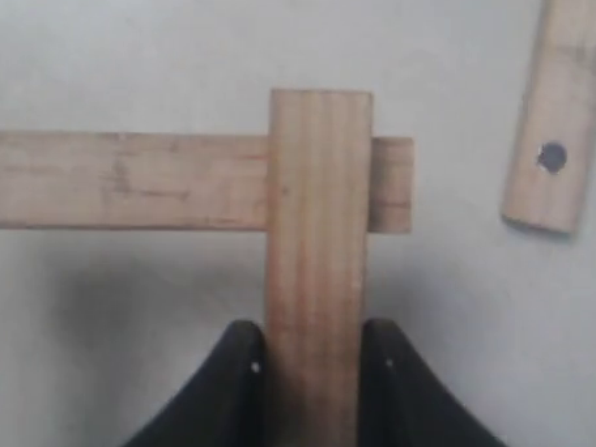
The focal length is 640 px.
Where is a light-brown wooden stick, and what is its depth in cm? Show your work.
Position in the image: (320, 128)
Edge pixels: (267, 314), (360, 317)
Span in the image = √((360 - 267)² + (317 - 314)²) = 93 px
Real span ≈ 1.5 cm
Distance from the camera = focal length × real span / span in the image = 640 × 1.5 / 93 = 10.3 cm
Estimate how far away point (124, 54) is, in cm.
16.9
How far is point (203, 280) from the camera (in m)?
0.17
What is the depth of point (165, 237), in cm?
16.8
